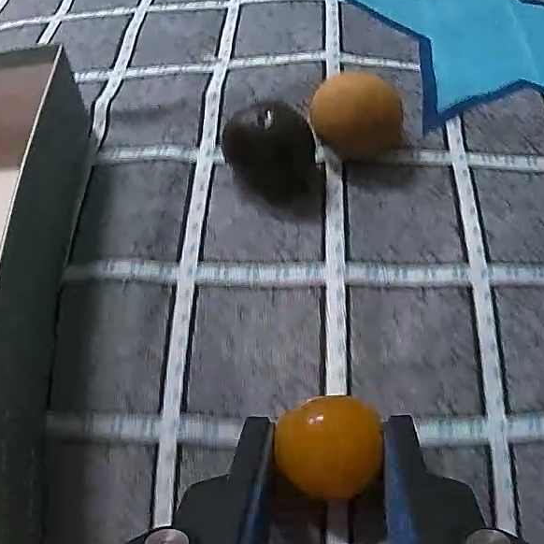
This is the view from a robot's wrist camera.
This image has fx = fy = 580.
[request] Packing a shelf left to right in the order shown in the photo, does the dark plum go in after or before the brown fruit @ 357,115?
[reply] Before.
[request] If the blue star is to end up where the dark plum is now, must it go left or right in the camera view?
[reply] Left.
[request] If the picture loses rows of pixels from its top, does the yellow tomato @ 329,447 outlast the brown fruit @ 357,115?
[reply] Yes.
[request] In a horizontally mirrored copy of this shot, the brown fruit @ 357,115 sits on which side of the blue star, right or left?
[reply] Right.
[request] In a list sorted by increasing x-coordinate, would an object exactly at the image centre come before or after the box @ 35,246?
[reply] After.
